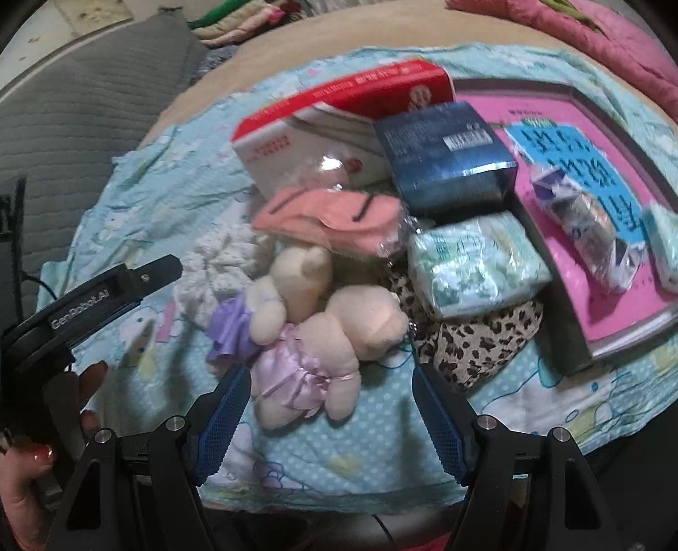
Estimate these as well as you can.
How far is the point at 289,221 from me, looking through this camera?
A. 1.7 in
B. 3.9 in
C. 6.0 in
D. 2.6 in
Answer:
C
So how far away from us is the point at 160,181 in this picture?
A. 29.9 in
B. 7.8 in
C. 58.6 in
D. 15.3 in
Answer:
D
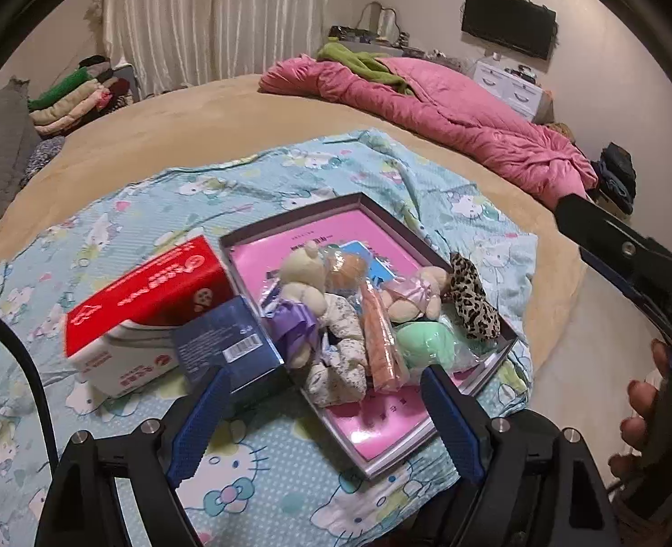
How far is the point at 130,281 from me, looking through this camera?
A. 16.3 in
B. 8.0 in
Answer:
B
So how far away from us is the point at 317,295 in this picture?
A. 4.7 in
B. 8.4 in
Answer:
B
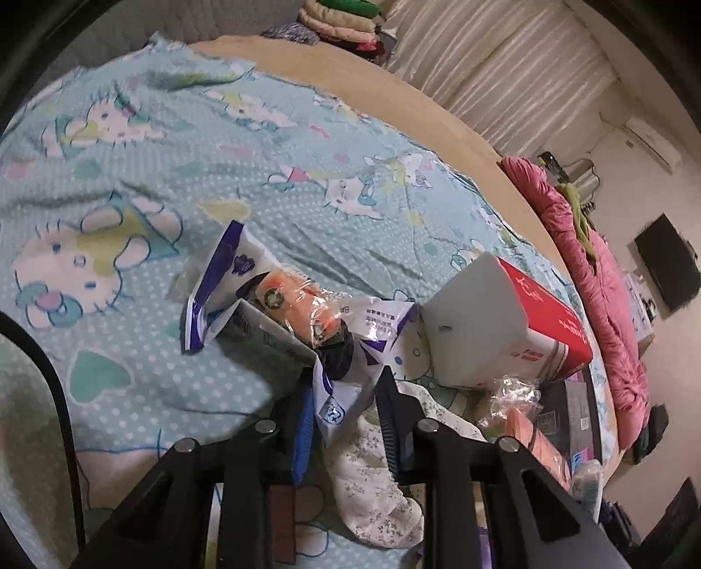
How far is the point at 239,310 from me, looking through this camera?
A. 2.3 in
B. 1.3 in
C. 4.3 in
D. 8.0 in
Answer:
C
So how far away from us is the point at 424,144 in this picture?
A. 12.3 in
B. 25.7 in
C. 8.6 in
D. 17.8 in
Answer:
D
